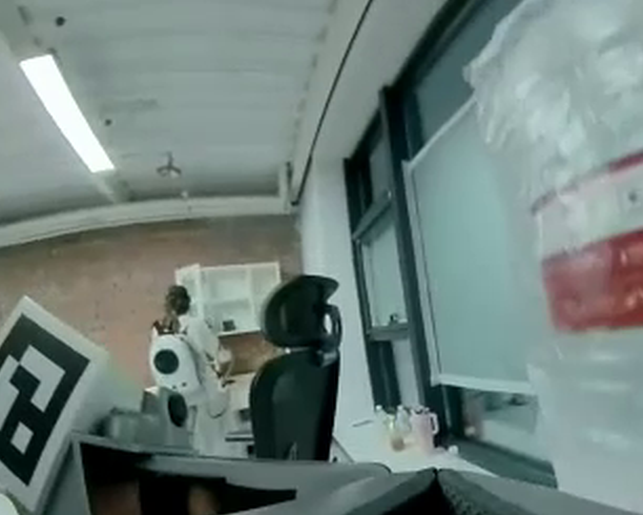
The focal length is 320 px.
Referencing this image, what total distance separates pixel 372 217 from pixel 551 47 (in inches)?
83.46

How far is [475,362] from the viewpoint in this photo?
4.041 ft

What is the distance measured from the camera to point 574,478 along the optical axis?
5.87 inches

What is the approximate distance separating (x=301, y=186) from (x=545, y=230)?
337.6cm

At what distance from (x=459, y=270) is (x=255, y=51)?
1.894 meters

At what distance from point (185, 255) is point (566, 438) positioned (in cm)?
373.8

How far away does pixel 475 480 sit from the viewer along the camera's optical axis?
7.5 cm

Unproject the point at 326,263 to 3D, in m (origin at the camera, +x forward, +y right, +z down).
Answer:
(2.617, 0.040, 0.049)

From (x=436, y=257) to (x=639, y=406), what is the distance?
1.511 metres

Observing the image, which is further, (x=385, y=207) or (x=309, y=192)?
(x=309, y=192)

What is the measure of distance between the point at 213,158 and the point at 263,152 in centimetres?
47.6

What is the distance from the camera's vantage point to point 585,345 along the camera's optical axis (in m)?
0.146

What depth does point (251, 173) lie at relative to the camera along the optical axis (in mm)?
3574

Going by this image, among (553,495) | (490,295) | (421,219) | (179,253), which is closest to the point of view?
(553,495)

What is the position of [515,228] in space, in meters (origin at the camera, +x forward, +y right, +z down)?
(0.230, 0.156, -0.030)

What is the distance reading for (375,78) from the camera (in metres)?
1.922

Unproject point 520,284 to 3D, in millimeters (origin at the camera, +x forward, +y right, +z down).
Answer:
(225, 161, 18)

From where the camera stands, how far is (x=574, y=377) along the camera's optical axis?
154mm

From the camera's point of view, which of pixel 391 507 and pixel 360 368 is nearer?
pixel 391 507

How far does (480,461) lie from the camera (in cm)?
109.6

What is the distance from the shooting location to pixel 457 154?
1362 millimetres

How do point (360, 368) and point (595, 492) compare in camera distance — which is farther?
point (360, 368)

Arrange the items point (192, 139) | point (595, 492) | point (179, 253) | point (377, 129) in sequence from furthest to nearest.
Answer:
point (179, 253) → point (192, 139) → point (377, 129) → point (595, 492)
